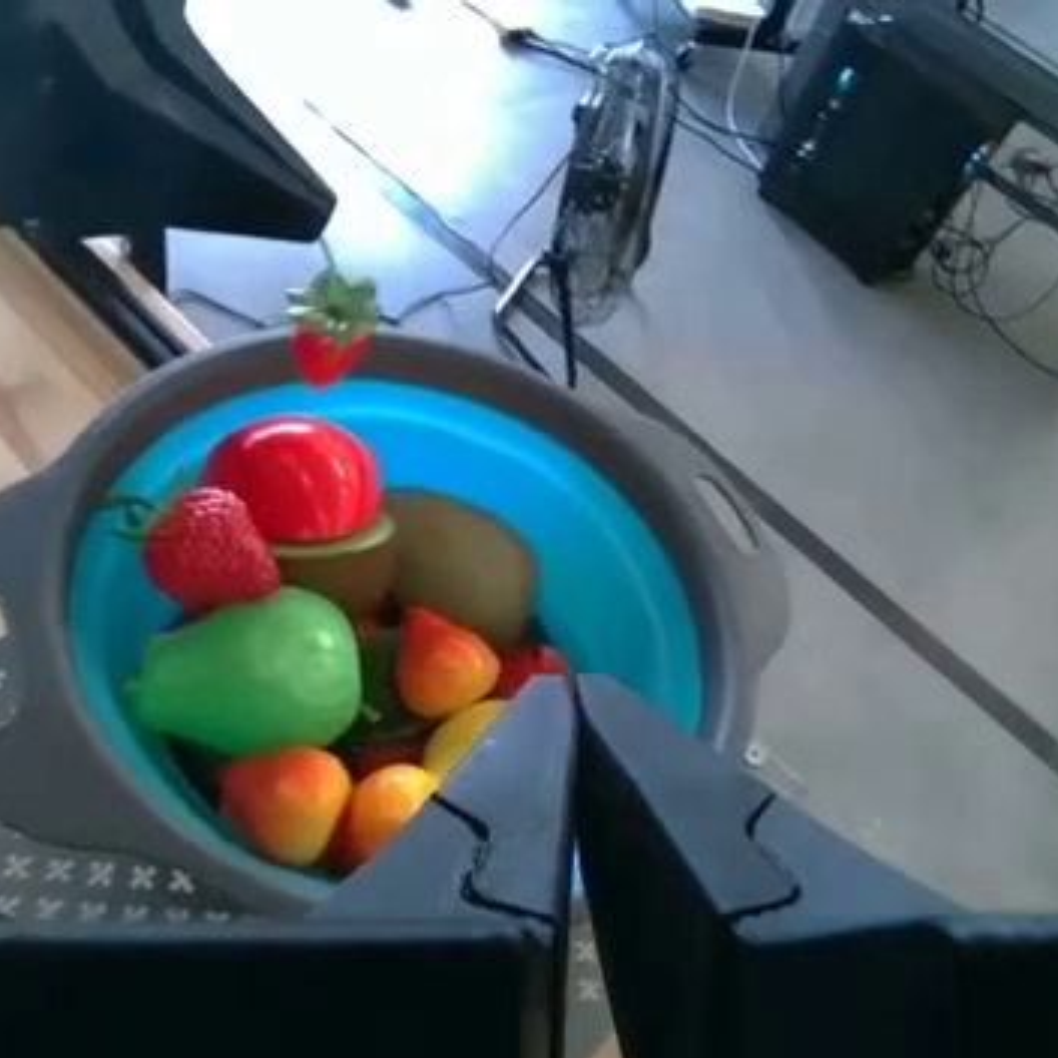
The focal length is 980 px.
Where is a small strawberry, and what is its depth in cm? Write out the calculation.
Pixel: (326, 329)
Edges: (294, 329), (378, 321)
Size in the image = √((378 - 294)² + (329 - 321)²) = 84 px
Physical size ≈ 2.5 cm
Distance = focal length · physical size / size in the image = 980 · 2.5 / 84 = 29.2 cm
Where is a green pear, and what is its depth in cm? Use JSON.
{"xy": [253, 668], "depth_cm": 25.1}
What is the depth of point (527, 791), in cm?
7.5
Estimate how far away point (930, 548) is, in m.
2.094
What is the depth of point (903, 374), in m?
2.507
